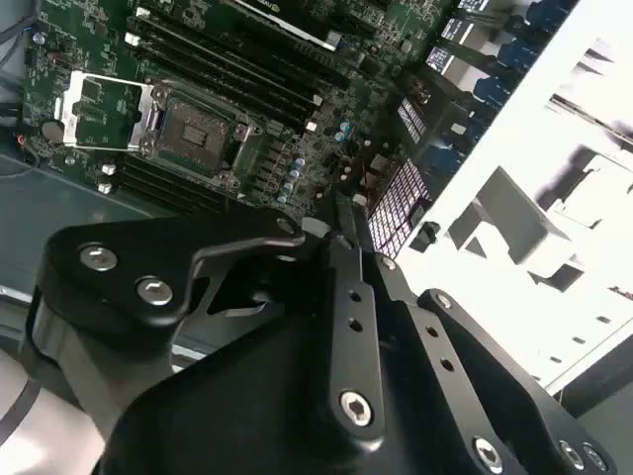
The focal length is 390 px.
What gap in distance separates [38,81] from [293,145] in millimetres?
219

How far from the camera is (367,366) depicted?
72 millimetres

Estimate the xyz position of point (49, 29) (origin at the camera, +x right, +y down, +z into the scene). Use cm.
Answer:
(-20.6, -16.1, 30.1)

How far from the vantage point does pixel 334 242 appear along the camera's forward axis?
4.59 inches

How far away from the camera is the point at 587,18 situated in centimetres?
15.7

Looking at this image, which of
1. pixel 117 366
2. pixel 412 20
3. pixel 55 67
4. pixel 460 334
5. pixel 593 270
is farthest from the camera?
pixel 593 270

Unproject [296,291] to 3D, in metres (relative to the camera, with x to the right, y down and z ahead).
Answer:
(-0.005, 0.016, 0.111)

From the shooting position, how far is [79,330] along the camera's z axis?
67 millimetres

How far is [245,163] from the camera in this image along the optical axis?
0.354 meters

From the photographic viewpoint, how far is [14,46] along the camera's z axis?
32.0cm

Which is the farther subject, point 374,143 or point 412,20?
point 374,143

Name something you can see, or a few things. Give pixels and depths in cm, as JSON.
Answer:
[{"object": "socket", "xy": [193, 128], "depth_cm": 33.6}]

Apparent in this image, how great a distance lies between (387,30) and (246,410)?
0.986 ft

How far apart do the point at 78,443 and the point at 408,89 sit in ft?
1.449

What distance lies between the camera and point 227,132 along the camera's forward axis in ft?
1.104

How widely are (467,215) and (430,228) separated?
0.597 ft

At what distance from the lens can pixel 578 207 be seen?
36.3cm

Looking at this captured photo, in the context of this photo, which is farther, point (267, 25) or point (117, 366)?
point (267, 25)
